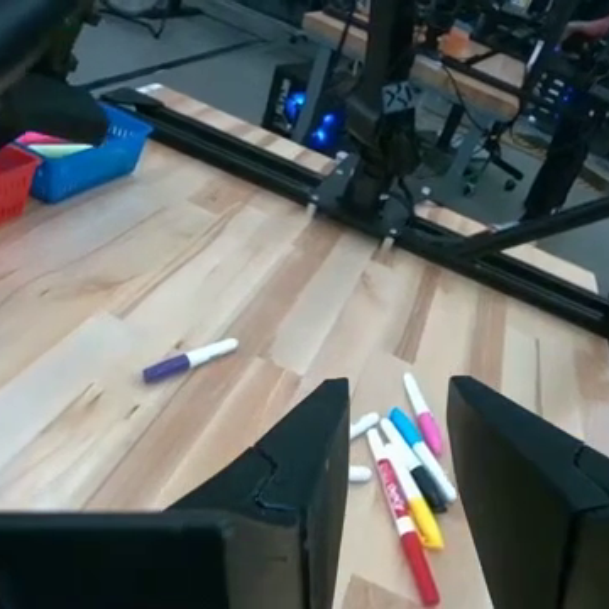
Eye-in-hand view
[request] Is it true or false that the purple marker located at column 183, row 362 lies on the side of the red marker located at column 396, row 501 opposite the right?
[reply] true
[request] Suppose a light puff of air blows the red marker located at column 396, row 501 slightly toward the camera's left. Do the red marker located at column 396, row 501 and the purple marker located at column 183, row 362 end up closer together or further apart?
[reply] closer together
